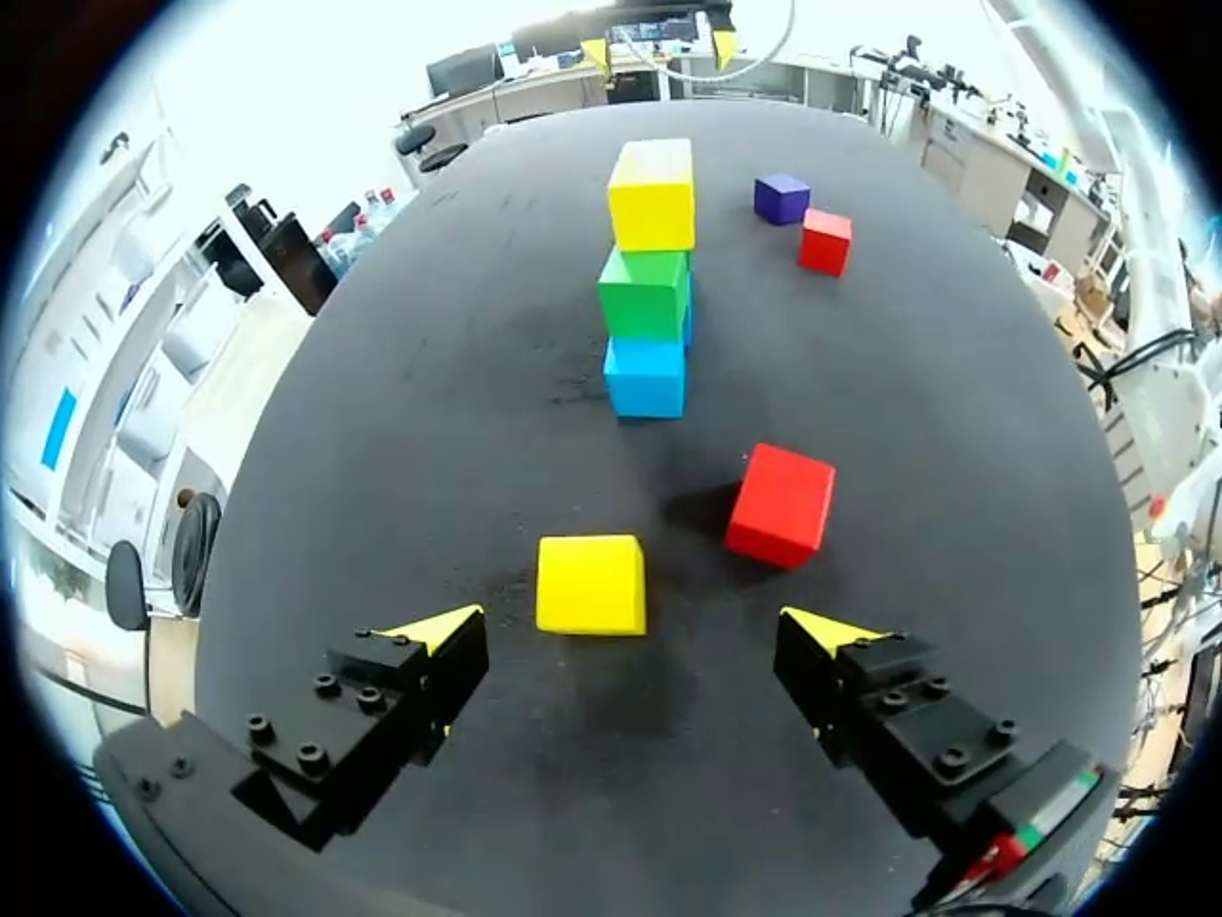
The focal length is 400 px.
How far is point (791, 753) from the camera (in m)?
0.108
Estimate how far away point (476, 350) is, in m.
0.217
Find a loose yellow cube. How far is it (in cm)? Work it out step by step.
Position in the image: (589, 583)
Edge pixels: (590, 535), (590, 635)
Size in the image = 635 − 535 = 100 px
Real size ≈ 3.1 cm
Depth = focal length × real size ÷ size in the image = 400 × 3.1 ÷ 100 = 12.4 cm
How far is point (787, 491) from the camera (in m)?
0.125
